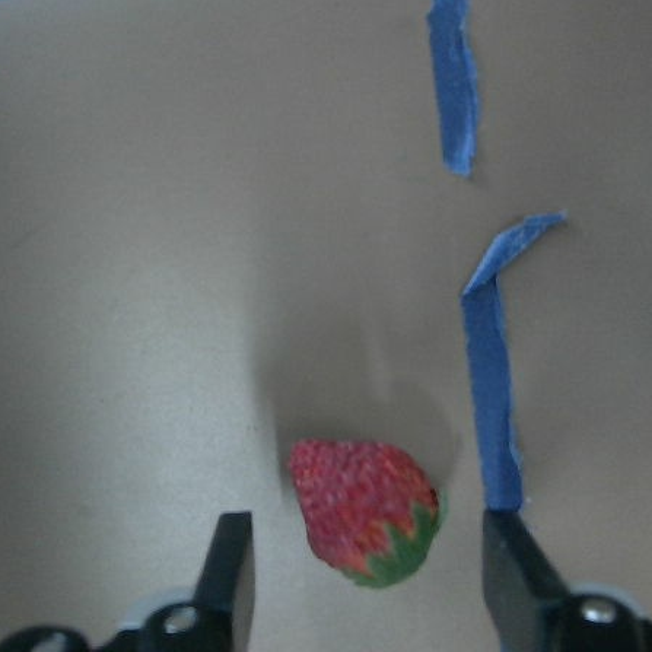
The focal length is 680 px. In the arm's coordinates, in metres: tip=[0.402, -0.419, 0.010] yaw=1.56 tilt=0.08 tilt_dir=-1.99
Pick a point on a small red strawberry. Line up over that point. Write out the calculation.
Small red strawberry: pixel (369, 505)
Where the gripper would land: (367, 548)
Gap right in the picture ~ 0.001 m
Gap up in the picture ~ 0.014 m
Picture right, in the arm's axes = (cos(yaw), sin(yaw)) = (cos(1.56), sin(1.56)) = (0.011, 1.000)
Picture up, in the arm's axes = (-sin(yaw), cos(yaw)) = (-1.000, 0.011)
Move = gap right * picture right + gap up * picture up = 0.001 * (0.011, 1.000) + 0.014 * (-1.000, 0.011) = (-0.014, 0.001) m
New position = tip + move = (0.402, -0.419) + (-0.014, 0.001) = (0.388, -0.418) m
Length of the move = sqrt((-0.014)**2 + 0.001**2) = 0.014 m
Lined up before the move (within 0.02 m)? 0.014 < 0.02, so yes
